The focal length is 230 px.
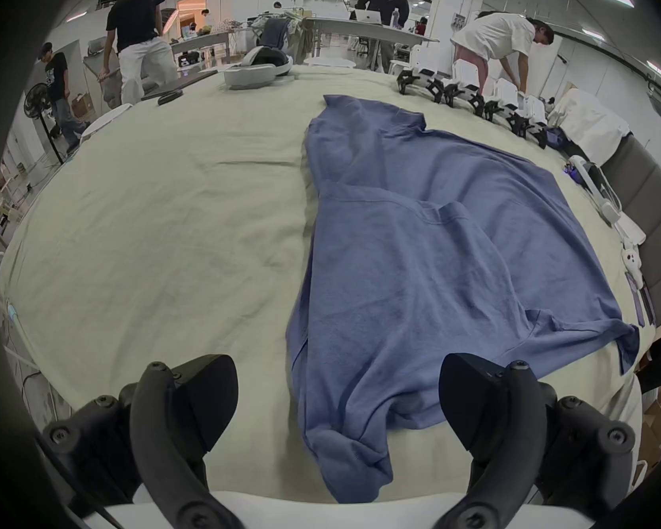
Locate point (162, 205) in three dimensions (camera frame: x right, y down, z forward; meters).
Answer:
(-0.197, -0.065, 0.210)

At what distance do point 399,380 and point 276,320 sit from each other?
92 millimetres

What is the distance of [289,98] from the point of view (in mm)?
413

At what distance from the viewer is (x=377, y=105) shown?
0.372m

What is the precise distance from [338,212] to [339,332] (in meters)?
0.102

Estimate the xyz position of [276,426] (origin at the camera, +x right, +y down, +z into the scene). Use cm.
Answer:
(-3.5, 10.2, 11.6)

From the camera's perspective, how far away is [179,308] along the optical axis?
0.496ft

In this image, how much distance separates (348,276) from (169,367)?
0.148 m

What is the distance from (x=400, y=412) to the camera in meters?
0.117

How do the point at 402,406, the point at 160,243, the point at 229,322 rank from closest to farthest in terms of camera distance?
the point at 402,406 < the point at 229,322 < the point at 160,243

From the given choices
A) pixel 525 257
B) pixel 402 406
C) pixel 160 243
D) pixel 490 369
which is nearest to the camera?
pixel 490 369

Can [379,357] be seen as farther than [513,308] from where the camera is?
No

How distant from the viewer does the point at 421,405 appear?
115 mm

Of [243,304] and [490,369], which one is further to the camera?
[243,304]

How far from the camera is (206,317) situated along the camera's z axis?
151 mm

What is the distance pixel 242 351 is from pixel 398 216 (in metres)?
0.165

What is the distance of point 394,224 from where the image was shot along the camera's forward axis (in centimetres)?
18.3

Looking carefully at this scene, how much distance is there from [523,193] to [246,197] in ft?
1.433

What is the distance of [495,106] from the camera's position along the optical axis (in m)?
0.521

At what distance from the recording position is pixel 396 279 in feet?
0.511

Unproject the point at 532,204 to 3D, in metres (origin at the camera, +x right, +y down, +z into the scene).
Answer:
(0.347, -0.098, 0.272)

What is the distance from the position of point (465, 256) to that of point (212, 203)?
260 mm

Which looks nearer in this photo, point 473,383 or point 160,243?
point 473,383
